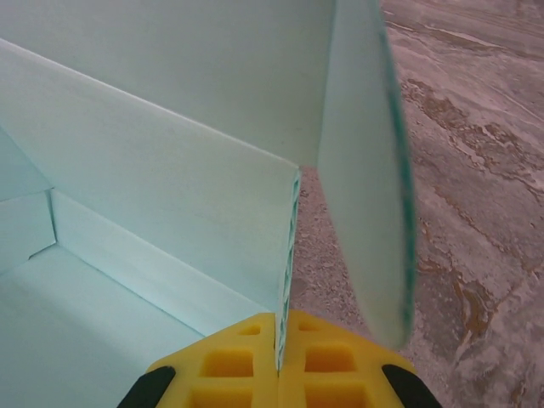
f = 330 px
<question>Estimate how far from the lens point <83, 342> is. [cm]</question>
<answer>16.8</answer>
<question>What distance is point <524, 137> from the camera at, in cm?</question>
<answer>24.5</answer>
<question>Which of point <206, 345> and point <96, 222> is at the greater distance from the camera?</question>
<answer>point <96, 222></answer>
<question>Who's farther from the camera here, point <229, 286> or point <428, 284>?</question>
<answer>point <428, 284></answer>
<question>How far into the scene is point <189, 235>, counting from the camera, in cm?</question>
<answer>13.7</answer>
